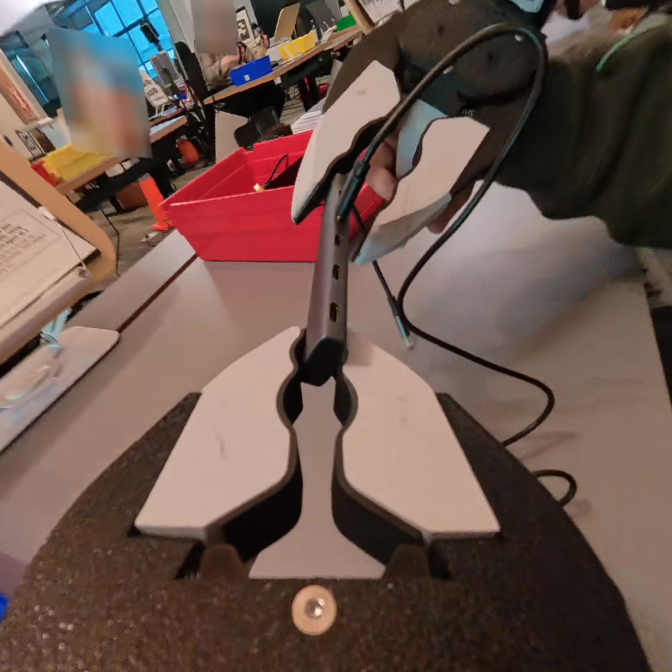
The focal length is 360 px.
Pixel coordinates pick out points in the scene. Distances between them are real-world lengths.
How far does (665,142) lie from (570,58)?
3.15 inches

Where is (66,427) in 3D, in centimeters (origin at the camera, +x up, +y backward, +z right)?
(-10.3, -37.6, -29.9)

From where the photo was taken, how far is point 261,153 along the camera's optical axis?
0.65 m

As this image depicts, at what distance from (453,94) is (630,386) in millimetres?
202

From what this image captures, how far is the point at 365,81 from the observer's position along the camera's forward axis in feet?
0.67

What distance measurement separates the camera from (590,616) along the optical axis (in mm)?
51

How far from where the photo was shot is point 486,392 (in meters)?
0.26

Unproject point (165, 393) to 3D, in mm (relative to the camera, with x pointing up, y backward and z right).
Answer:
(-63, -371, -183)

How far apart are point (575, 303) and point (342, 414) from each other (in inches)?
10.81

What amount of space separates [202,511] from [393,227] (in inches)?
6.32

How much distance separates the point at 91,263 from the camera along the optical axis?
0.44m

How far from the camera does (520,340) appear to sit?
0.941ft

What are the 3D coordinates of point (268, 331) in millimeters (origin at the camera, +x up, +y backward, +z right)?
(3, -399, -77)

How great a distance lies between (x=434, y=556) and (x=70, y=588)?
0.06 meters

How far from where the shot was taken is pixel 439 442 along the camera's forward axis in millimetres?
79

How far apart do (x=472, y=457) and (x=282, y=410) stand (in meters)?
0.04

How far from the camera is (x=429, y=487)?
0.226 feet

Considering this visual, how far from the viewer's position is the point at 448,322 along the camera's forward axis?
32.6 cm

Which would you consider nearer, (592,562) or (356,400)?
(592,562)

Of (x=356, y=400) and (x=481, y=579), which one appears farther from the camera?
(x=356, y=400)
